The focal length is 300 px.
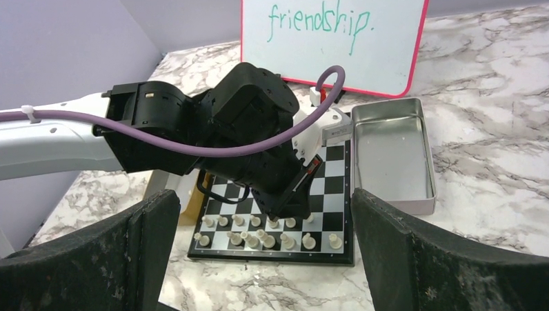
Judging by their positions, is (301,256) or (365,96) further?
(365,96)

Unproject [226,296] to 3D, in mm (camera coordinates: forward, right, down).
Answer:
(463, -75, 221)

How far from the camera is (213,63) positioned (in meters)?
0.89

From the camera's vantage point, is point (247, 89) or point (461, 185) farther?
point (461, 185)

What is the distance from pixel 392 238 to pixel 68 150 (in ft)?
0.89

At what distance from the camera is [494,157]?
0.44 m

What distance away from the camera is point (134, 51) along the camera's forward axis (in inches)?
38.95

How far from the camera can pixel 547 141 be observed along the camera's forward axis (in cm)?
42.6

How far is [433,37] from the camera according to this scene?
626 mm

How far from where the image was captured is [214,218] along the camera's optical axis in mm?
536

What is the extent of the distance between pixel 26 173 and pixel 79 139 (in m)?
0.07

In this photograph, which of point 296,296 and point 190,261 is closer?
point 296,296

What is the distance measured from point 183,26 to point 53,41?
0.35 m

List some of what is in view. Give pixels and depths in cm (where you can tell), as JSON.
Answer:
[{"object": "silver metal tray", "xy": [394, 149], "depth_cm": 50.3}, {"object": "tan box", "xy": [187, 205]}]

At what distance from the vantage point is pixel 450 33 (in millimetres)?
616

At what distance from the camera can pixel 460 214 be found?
41.2 centimetres

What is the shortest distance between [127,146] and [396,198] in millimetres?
375

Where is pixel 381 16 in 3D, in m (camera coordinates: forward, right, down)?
(0.514, 0.185, -0.240)
